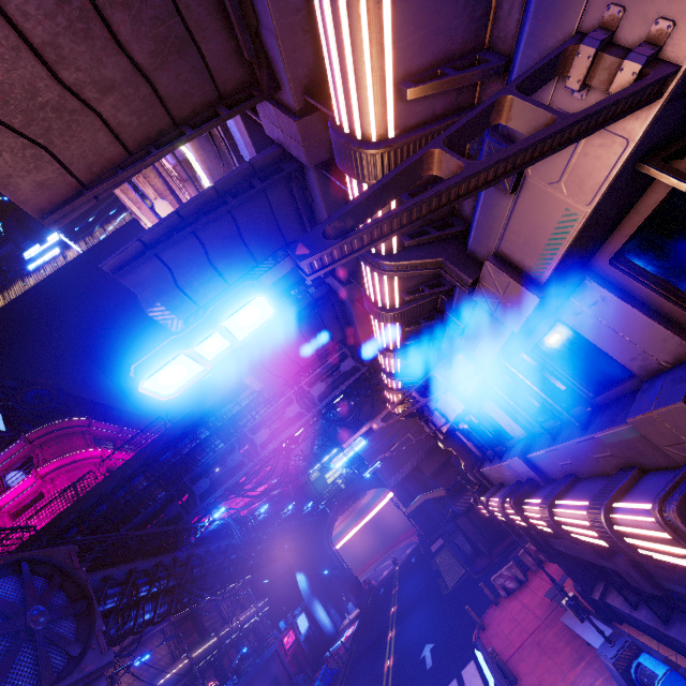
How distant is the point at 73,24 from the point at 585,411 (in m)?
8.82

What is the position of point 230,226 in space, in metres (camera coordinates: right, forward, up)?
(-2.42, 7.41, 2.51)

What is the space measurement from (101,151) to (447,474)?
28417 millimetres

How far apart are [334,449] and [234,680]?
103 ft

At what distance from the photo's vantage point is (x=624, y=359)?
4.07 meters

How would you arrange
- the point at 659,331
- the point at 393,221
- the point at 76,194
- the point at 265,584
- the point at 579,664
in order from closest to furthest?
the point at 393,221 → the point at 659,331 → the point at 76,194 → the point at 579,664 → the point at 265,584

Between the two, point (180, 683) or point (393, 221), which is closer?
point (393, 221)

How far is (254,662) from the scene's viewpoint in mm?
29484

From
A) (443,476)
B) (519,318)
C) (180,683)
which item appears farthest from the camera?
(180,683)

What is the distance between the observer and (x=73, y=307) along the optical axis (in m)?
65.2

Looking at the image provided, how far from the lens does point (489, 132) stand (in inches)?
117

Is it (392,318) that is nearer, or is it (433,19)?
(433,19)

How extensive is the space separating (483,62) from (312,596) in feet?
177

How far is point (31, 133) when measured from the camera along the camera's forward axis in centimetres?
448

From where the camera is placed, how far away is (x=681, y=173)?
91.0 inches

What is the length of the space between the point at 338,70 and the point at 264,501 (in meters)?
51.1

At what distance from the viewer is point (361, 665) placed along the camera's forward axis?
25.9 metres

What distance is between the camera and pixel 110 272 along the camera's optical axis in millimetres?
6371

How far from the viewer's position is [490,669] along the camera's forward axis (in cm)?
1295

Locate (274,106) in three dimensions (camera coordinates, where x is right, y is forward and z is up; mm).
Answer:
(-1167, 5883, 4054)

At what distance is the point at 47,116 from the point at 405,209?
18.0ft

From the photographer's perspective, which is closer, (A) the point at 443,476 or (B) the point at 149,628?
(A) the point at 443,476

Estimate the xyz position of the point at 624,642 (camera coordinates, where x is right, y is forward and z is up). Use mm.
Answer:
(6447, 7859, -6865)
